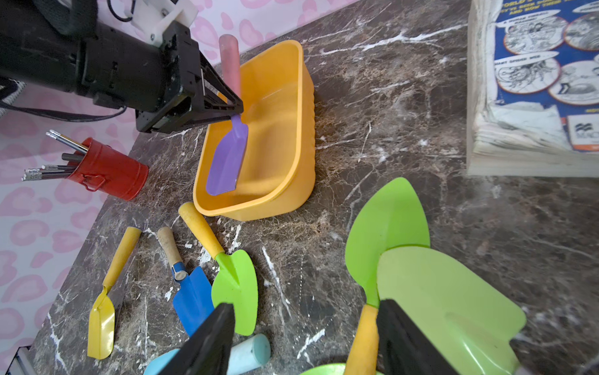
viewer distance to point column 406, row 260:
0.195m
additional distance point column 118, row 202 beyond point column 179, row 79:
0.373m
direct distance point column 406, row 260–point column 179, row 79:
0.243m
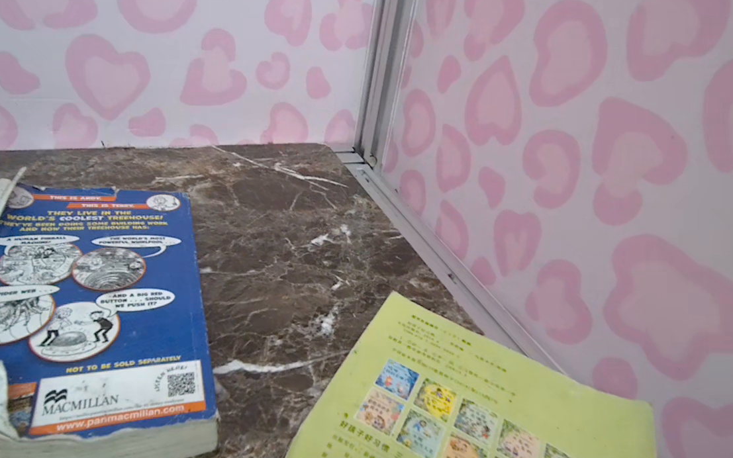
viewer distance to point column 108, row 448:
0.179m
additional distance point column 434, row 118 beyond point column 187, row 246:
0.212m
direct distance point column 479, row 343–point column 108, row 448:
0.217m
